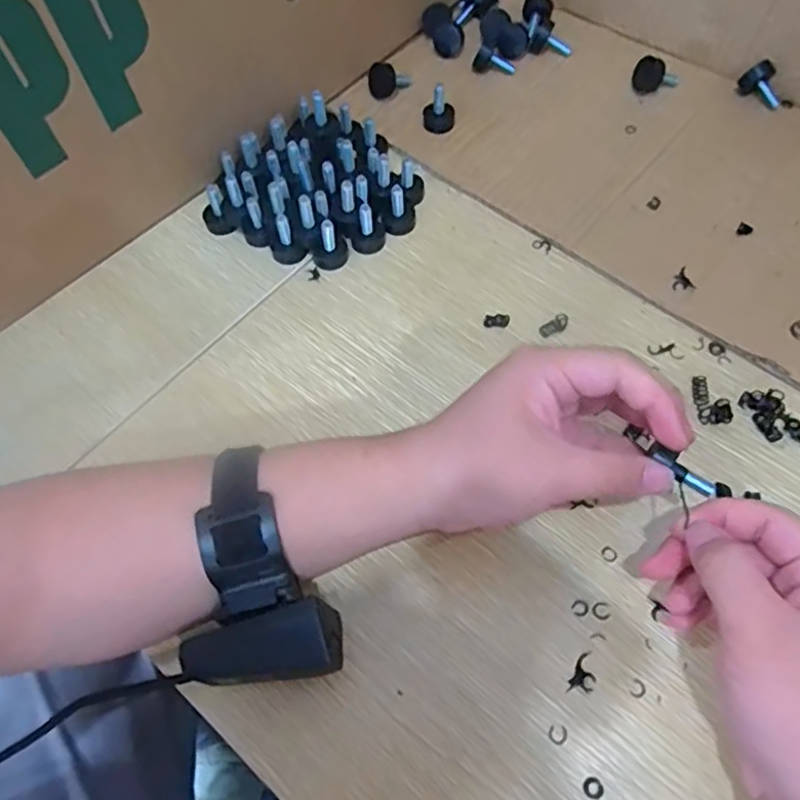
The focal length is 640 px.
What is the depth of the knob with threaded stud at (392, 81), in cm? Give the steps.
Edge pixels: (367, 81), (412, 81)
Physical size ≈ 3.6 cm
Size in the image = 412 - 367 = 45 px
Distance from the camera = focal length × physical size / size in the image = 640 × 3.6 / 45 = 51.2 cm
